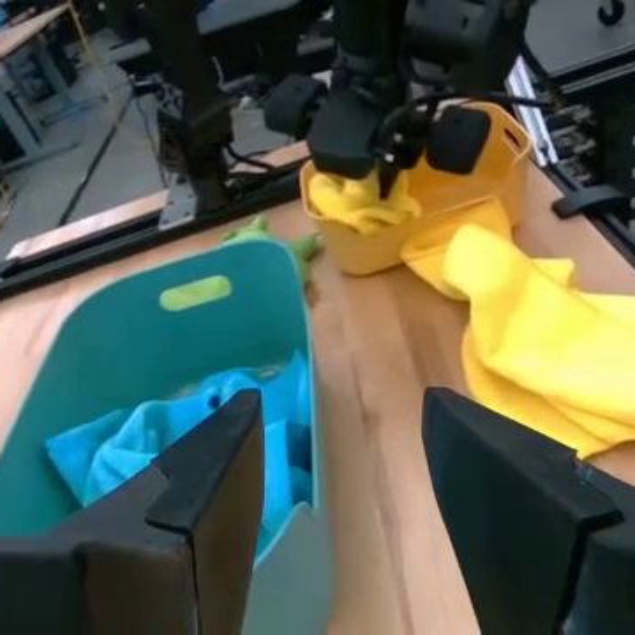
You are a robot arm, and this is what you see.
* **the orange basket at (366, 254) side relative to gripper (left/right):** right
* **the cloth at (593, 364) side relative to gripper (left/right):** right
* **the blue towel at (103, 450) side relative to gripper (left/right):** left
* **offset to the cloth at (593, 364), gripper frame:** right by 17.9 cm, down by 9.0 cm and forward by 23.0 cm
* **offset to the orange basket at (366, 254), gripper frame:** right by 5.9 cm, down by 6.7 cm and forward by 42.8 cm
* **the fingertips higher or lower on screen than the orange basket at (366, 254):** lower
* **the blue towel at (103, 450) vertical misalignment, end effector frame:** down by 13.9 cm
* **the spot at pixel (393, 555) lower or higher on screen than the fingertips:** lower
